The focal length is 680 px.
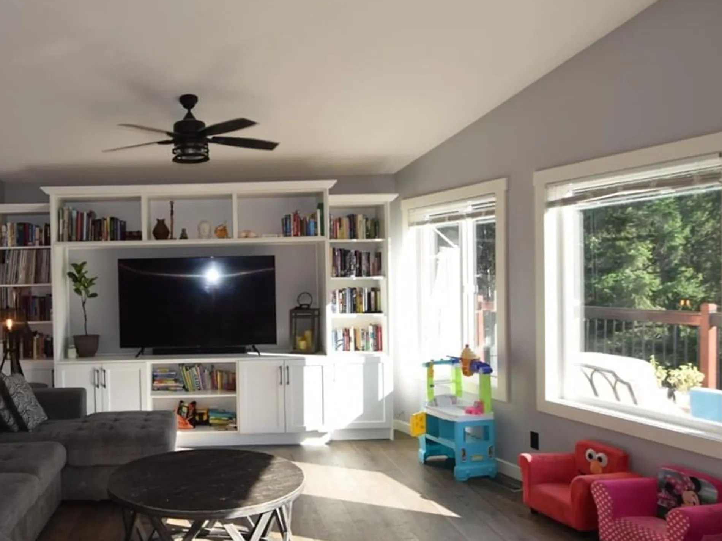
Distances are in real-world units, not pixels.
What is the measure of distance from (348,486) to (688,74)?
2.91 metres

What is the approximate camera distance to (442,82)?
4.54 metres

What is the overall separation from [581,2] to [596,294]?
1640mm

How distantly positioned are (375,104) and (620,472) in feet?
8.77

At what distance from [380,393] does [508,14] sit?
10.2ft

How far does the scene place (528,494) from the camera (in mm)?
4059

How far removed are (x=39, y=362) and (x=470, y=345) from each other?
3.42 m

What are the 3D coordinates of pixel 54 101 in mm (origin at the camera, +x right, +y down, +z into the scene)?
(-1993, -1104, 4152)

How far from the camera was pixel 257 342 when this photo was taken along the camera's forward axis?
222 inches

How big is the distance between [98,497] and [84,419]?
60cm

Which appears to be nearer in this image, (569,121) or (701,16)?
(701,16)

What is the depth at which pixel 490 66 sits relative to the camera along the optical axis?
4350mm

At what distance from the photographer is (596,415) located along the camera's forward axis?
13.6 feet

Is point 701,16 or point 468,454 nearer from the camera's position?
point 701,16

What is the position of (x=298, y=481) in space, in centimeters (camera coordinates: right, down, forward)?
(-29, 94, 303)

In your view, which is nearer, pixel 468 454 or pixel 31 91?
pixel 31 91

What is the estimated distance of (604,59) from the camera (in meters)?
4.07

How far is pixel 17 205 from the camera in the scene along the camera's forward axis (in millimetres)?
5075

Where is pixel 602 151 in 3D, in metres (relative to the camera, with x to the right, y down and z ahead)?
(1.27, -0.65, 4.11)

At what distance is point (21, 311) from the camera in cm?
515

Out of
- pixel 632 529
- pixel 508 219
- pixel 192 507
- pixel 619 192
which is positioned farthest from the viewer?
pixel 508 219

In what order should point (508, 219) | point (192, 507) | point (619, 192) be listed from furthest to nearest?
point (508, 219)
point (619, 192)
point (192, 507)

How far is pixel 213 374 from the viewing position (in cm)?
539
